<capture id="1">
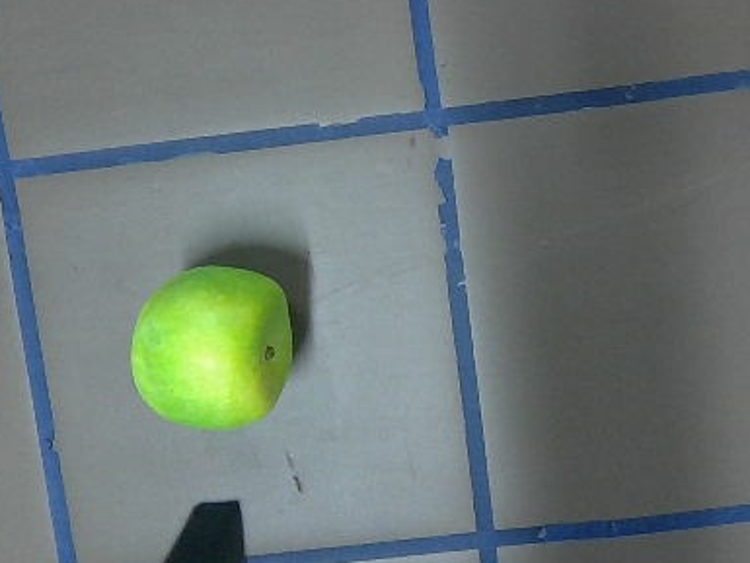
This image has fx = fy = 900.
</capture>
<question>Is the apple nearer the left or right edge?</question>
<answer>left</answer>
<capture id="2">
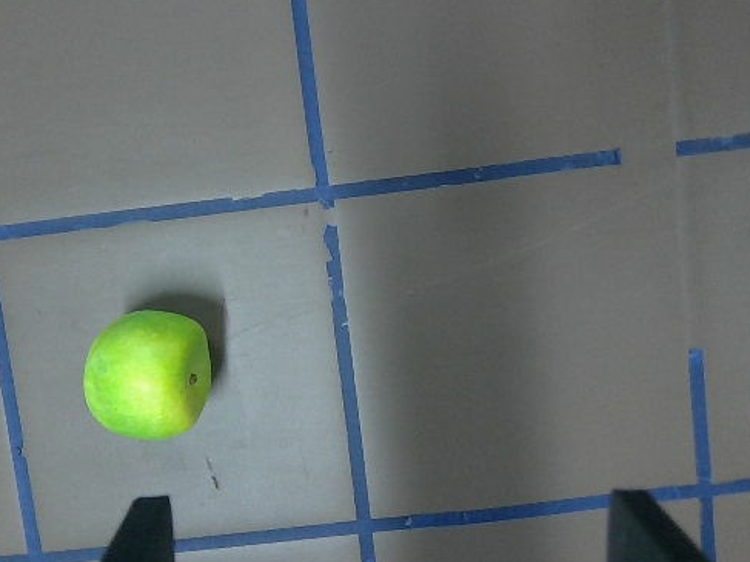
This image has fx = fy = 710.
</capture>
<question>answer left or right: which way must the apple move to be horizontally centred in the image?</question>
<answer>right</answer>
